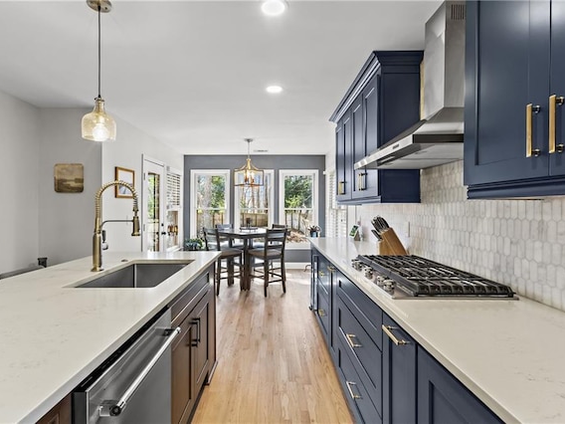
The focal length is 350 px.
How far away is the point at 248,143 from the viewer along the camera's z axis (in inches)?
235

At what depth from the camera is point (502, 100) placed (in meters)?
1.18

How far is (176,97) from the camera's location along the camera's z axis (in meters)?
3.46

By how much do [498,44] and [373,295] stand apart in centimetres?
107

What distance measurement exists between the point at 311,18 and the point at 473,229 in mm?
1494

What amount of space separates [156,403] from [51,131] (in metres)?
3.68

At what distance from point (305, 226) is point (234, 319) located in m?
3.71

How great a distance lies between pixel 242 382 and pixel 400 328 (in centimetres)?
169

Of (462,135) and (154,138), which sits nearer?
(462,135)

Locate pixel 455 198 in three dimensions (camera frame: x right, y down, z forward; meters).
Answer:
(1.06, -0.08, 2.19)

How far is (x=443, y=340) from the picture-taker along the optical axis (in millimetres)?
1036

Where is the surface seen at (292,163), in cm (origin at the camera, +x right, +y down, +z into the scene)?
(21, -100, 733)

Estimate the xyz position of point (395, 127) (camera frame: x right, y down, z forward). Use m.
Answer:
(0.82, -0.61, 2.58)

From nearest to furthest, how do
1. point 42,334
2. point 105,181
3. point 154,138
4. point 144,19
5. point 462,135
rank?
1. point 42,334
2. point 462,135
3. point 144,19
4. point 105,181
5. point 154,138

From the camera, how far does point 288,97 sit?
3.45m

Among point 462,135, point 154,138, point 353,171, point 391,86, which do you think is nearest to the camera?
point 462,135

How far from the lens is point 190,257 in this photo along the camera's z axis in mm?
2544

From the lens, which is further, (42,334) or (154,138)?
(154,138)

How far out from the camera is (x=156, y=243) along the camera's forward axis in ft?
18.6

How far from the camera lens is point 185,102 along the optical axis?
143 inches

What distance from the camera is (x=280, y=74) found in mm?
2862

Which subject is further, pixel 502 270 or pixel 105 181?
pixel 105 181

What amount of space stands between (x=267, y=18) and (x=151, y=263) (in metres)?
1.73
